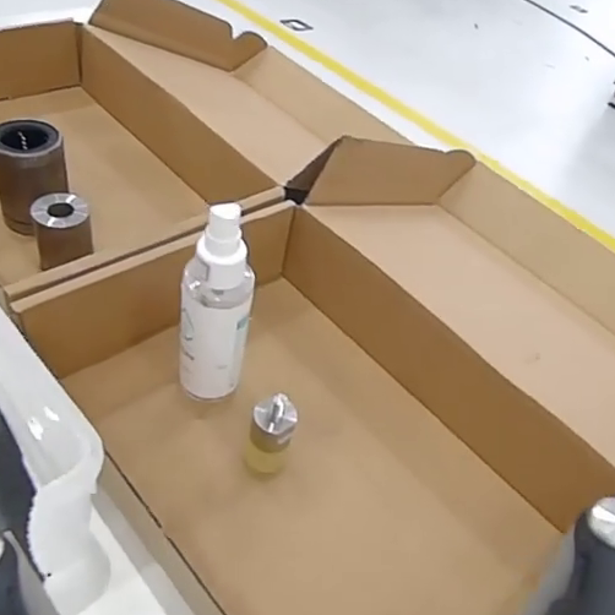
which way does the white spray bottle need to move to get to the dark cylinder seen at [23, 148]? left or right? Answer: Left
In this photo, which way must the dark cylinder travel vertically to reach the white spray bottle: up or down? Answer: Down
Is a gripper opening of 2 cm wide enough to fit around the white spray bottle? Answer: No
